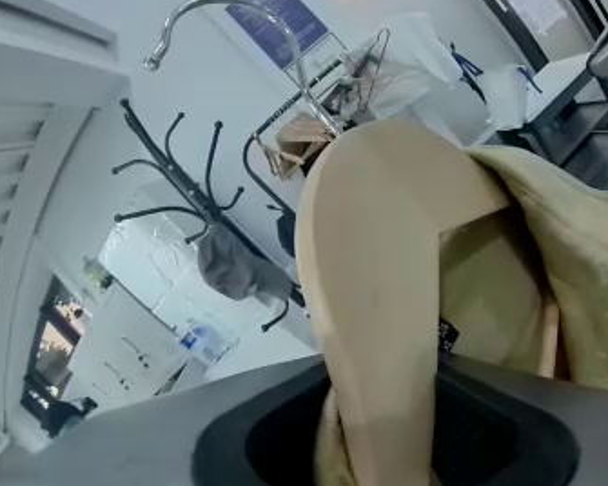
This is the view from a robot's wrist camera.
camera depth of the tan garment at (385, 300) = 8.7 cm.
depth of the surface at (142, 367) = 130.5 cm.
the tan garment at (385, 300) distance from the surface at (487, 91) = 133.7 cm.
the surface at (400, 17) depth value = 89.0 cm.
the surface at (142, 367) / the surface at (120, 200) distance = 88.2 cm.
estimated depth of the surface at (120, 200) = 147.3 cm.
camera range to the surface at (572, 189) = 10.7 cm.
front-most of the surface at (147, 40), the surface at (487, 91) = The surface at (487, 91).
